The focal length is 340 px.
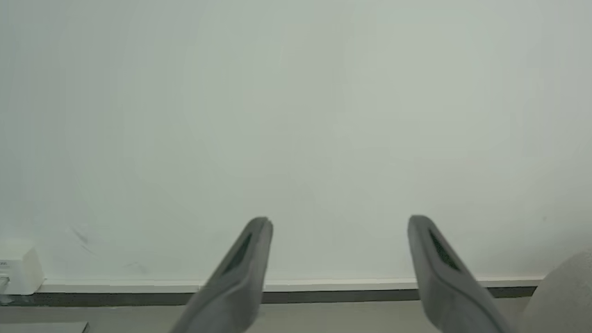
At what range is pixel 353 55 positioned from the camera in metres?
0.59

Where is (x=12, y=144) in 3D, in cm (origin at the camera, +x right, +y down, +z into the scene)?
(-48.7, -3.7, 62.5)

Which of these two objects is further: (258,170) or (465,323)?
(258,170)

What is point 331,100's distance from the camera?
61.7 cm

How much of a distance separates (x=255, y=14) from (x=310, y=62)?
0.368 ft

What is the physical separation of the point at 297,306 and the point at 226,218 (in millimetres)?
287

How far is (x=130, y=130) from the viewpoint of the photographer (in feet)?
2.05

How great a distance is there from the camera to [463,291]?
70 mm

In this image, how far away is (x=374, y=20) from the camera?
56.7 centimetres

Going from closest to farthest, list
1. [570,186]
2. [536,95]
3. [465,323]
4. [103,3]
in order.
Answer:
1. [465,323]
2. [103,3]
3. [536,95]
4. [570,186]

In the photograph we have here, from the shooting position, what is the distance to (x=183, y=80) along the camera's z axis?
0.59 meters

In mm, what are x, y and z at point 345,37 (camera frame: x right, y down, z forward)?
(84, -213, 576)

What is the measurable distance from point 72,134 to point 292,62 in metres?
0.40

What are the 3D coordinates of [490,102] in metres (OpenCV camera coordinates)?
(0.376, -0.125, 0.627)

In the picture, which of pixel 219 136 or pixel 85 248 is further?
pixel 85 248

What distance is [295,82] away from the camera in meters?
0.60

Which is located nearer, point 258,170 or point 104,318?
point 258,170

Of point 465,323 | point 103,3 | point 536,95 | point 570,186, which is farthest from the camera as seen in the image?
point 570,186

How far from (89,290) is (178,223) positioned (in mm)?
256

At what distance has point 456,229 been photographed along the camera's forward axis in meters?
0.74

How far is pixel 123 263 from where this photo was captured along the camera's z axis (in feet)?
2.41

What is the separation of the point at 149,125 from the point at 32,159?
220 mm

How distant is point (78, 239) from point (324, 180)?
0.51 metres
